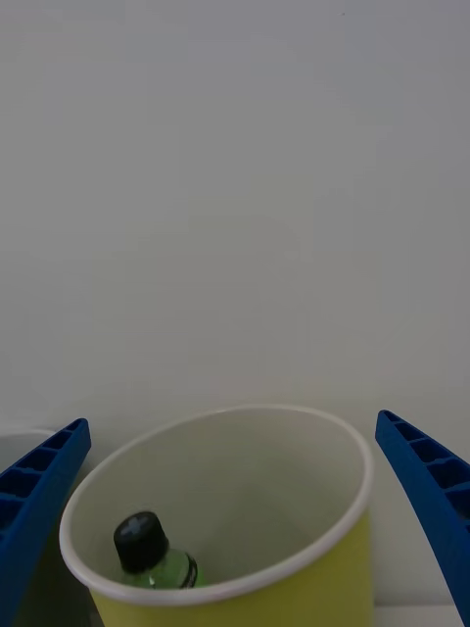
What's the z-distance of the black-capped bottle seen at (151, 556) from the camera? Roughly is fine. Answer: approx. 24 cm
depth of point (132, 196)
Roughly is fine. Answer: approx. 35 cm
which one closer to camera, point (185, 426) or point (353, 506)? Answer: point (353, 506)
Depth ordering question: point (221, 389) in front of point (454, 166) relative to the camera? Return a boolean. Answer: false
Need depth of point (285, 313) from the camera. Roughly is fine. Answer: approx. 34 cm
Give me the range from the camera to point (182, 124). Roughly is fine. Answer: approx. 33 cm
